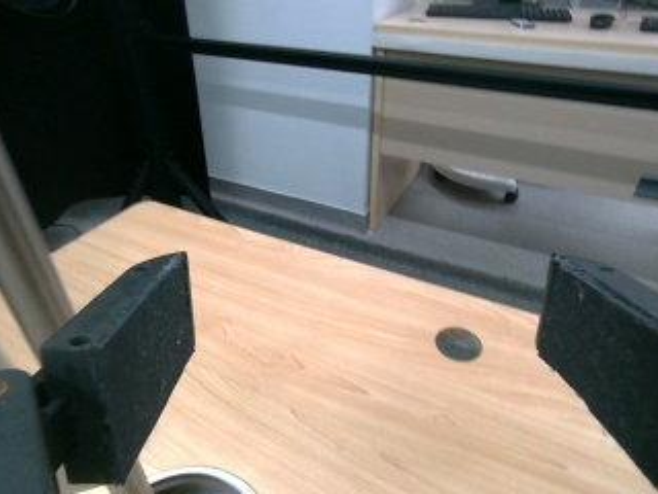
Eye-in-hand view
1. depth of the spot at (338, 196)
5.6 feet.
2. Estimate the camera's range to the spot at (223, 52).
4.0 feet.
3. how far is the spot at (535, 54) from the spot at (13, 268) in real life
4.3 feet.
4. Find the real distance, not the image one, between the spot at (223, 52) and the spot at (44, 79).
2.2 feet.
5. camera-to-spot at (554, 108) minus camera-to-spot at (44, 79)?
-0.7 feet.
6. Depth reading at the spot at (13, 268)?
0.5 feet.
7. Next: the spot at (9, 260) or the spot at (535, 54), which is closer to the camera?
The spot at (9, 260).
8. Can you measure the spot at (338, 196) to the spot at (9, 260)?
5.2 feet.
